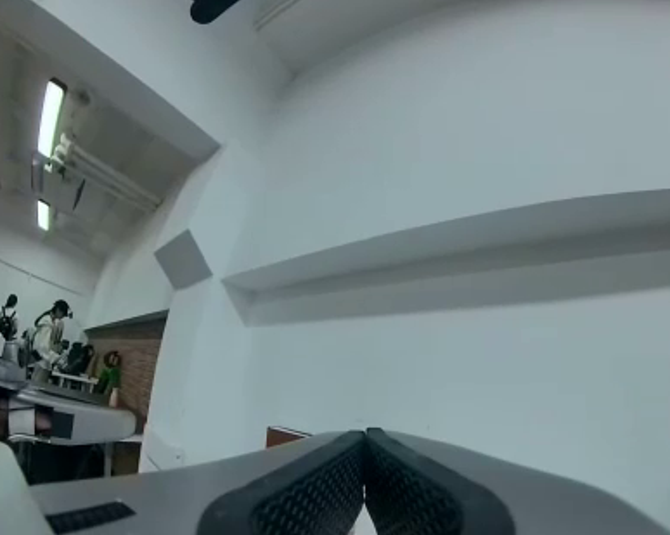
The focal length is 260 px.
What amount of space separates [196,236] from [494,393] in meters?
1.07

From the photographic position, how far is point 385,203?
66.0 centimetres

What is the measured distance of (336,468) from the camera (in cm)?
8.0

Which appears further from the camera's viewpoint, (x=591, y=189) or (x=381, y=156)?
(x=381, y=156)

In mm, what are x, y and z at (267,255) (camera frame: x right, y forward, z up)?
(-223, 865, 42)

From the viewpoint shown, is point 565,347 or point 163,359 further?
point 163,359

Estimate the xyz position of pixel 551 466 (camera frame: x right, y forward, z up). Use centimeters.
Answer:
(42.1, 32.1, -38.5)

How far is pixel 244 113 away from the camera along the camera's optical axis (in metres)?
1.37

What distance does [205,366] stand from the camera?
2.842 ft

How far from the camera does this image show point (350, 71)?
124.5 cm

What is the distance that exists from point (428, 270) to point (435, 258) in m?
0.04

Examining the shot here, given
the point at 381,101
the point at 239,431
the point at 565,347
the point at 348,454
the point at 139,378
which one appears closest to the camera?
the point at 348,454

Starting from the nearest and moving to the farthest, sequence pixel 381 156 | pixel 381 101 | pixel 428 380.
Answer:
pixel 428 380
pixel 381 156
pixel 381 101

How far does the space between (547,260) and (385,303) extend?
436 millimetres

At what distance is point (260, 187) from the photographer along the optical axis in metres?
1.13

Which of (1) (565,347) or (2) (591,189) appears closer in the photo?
(2) (591,189)

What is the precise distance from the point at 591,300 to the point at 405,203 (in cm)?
48.6

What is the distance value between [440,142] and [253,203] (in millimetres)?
773

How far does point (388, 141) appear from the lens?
0.78 meters

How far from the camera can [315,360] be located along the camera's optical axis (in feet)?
2.52

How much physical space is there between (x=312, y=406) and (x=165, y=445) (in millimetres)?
581

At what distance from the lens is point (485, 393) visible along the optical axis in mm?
468

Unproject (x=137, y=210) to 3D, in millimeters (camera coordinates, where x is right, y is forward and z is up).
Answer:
(-2830, 3365, 871)
